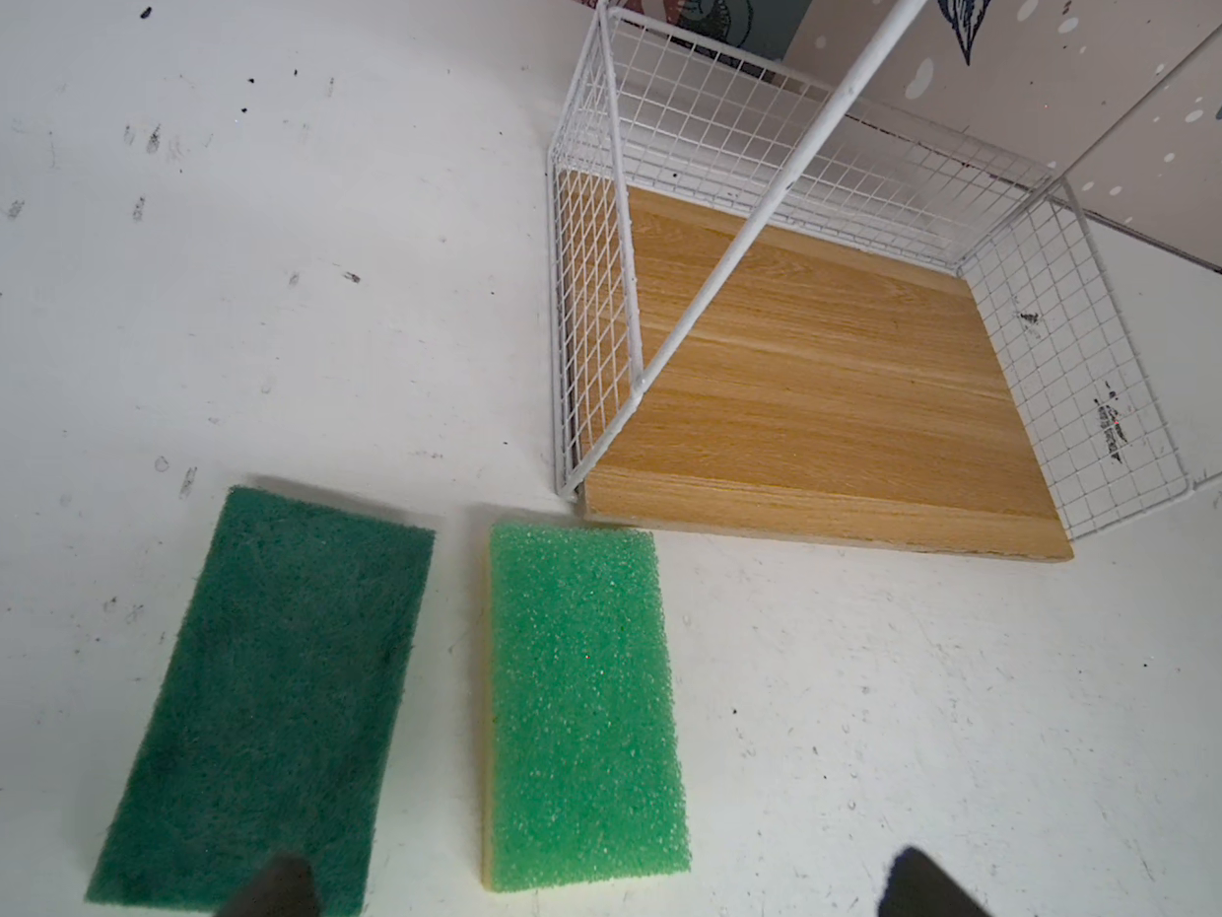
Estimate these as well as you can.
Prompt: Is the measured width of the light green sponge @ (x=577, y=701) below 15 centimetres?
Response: yes

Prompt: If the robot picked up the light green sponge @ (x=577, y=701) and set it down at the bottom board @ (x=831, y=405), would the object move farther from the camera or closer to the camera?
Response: farther

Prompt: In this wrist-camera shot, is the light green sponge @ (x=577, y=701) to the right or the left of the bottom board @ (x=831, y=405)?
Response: left

